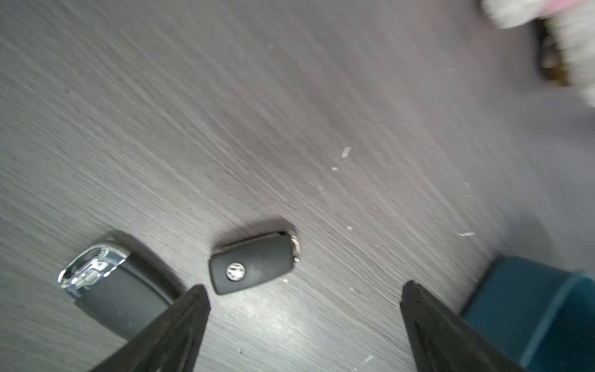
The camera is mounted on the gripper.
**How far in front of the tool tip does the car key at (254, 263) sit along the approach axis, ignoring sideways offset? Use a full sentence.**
The forward distance from the fingertips along the tool axis to the car key at (254, 263) is 5 cm.

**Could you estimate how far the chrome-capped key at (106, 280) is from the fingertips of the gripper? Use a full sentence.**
Measured at the fingertips, my distance to the chrome-capped key at (106, 280) is 13 cm.

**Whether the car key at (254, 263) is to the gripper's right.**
nope

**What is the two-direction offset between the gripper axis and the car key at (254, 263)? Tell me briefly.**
Move 4 cm left and 3 cm down.

